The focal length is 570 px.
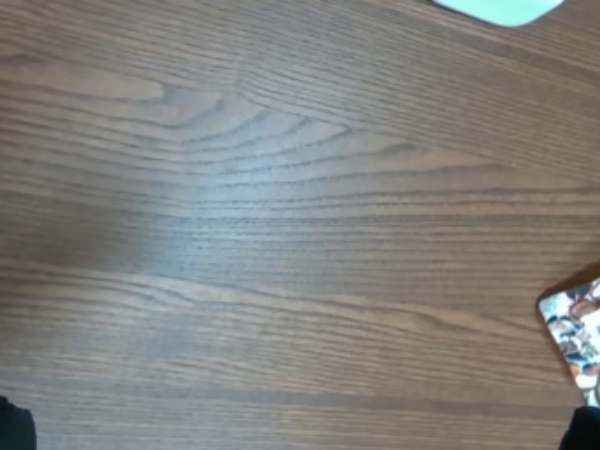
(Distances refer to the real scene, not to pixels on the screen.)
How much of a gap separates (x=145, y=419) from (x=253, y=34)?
0.266 m

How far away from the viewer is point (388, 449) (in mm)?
435

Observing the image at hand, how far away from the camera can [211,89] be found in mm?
371

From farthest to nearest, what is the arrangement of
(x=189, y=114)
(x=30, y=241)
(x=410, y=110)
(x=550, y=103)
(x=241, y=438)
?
(x=550, y=103), (x=410, y=110), (x=241, y=438), (x=189, y=114), (x=30, y=241)

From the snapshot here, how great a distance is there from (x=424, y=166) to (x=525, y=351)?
0.599 ft

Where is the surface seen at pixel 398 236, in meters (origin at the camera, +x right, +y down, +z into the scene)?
(0.073, 0.008, 0.425)

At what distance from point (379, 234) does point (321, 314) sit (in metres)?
0.073

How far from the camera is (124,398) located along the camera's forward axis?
366 millimetres

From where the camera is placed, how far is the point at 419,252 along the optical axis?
0.432 metres

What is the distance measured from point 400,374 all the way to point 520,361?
11.4cm

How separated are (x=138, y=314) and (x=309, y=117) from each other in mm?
176

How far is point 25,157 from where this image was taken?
336 millimetres

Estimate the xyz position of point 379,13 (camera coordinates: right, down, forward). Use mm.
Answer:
(57, -152, 408)

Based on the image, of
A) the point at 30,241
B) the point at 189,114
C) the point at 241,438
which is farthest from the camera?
the point at 241,438

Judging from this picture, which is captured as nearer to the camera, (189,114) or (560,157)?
(189,114)

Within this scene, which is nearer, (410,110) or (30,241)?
(30,241)

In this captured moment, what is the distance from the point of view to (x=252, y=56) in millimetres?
379

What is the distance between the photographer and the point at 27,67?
0.333m

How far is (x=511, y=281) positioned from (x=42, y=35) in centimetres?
38.5

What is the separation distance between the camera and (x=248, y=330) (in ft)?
1.282

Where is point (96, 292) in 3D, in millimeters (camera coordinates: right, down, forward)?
(-129, 42, 355)

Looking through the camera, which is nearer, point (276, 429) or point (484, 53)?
point (276, 429)

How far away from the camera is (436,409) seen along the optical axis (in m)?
0.447
